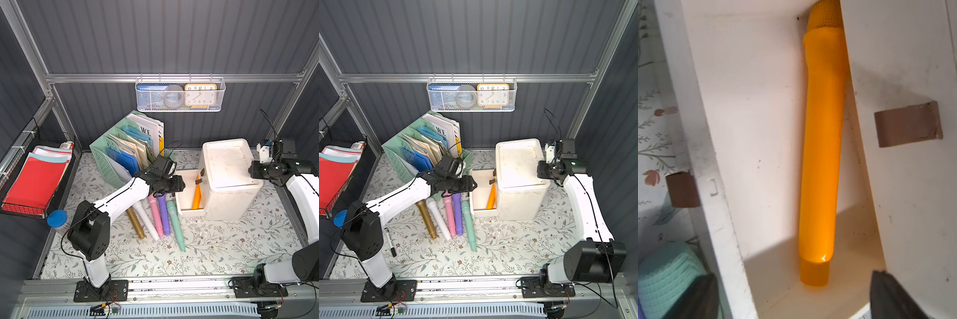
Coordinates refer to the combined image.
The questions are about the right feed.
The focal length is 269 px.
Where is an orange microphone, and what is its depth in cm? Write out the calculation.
Pixel: (821, 146)
Edge pixels: (803, 140), (842, 142)
Size in the image = √((842 − 803)² + (142 − 140)²) = 39 px
Actual size ≈ 3.4 cm
Depth = focal length × actual size ÷ size in the image = 269 × 3.4 ÷ 39 = 23.5 cm
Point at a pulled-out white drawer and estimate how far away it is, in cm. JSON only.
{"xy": [698, 129], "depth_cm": 15.1}
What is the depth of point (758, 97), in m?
0.252
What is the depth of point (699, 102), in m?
0.152
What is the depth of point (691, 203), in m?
0.165
